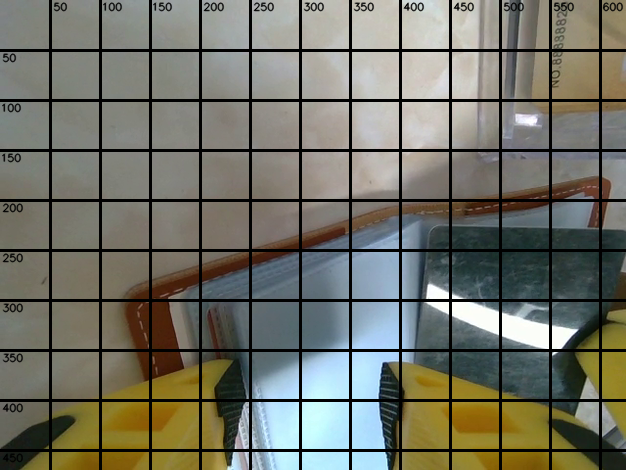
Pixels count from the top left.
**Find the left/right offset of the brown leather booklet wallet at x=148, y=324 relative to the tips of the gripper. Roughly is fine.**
0.04 m to the left

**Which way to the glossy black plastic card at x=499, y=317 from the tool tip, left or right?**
right

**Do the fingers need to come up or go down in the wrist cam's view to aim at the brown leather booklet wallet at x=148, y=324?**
up

